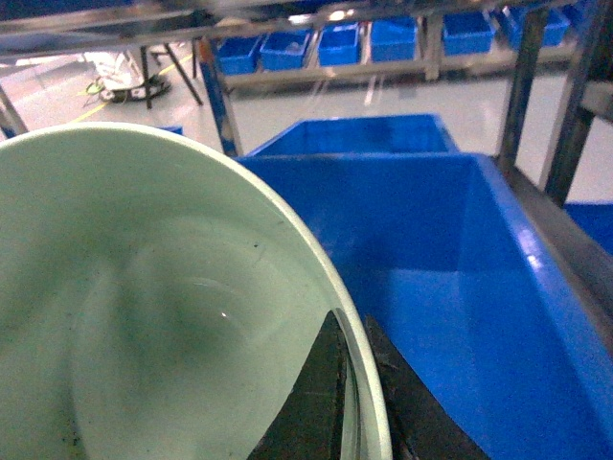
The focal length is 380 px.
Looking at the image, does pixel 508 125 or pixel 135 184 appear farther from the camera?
pixel 508 125

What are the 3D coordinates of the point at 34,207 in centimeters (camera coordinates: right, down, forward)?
(-7.3, -0.8, 10.0)

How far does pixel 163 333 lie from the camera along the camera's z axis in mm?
118

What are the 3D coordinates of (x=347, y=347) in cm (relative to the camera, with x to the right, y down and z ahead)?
(0.8, 2.4, 8.5)

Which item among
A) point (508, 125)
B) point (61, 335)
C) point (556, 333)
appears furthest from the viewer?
point (508, 125)

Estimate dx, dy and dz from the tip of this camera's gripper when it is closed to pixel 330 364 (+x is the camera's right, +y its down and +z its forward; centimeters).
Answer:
(-0.5, 0.2, -2.5)

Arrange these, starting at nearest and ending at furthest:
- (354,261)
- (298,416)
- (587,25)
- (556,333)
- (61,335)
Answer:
(298,416) → (61,335) → (556,333) → (354,261) → (587,25)

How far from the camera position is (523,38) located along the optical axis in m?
0.74

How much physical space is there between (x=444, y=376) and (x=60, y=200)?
38.8 centimetres

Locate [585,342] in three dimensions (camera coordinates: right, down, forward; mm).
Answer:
(136, 52, 191)

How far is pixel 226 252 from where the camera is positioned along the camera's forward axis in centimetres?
10.9

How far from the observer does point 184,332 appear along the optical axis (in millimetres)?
117

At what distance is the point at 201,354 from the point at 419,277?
46.3 centimetres

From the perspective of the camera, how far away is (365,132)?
36.47 inches

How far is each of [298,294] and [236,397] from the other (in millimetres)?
38

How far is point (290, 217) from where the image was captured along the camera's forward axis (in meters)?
0.08

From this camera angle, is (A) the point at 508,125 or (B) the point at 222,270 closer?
(B) the point at 222,270

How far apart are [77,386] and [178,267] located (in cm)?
5.0

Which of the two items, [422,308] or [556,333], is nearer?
[556,333]

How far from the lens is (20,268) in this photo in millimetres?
110

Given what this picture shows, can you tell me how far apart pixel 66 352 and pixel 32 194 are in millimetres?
53

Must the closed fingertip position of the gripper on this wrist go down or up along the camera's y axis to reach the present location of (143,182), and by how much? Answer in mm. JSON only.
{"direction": "up", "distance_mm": 37}

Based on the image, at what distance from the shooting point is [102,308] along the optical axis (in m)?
0.12

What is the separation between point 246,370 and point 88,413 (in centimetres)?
5.3

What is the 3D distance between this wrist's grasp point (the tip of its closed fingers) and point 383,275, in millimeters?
461

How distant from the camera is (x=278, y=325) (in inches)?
4.21

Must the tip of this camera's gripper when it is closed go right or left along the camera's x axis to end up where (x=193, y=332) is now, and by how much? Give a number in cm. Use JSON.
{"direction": "left", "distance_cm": 4.5}
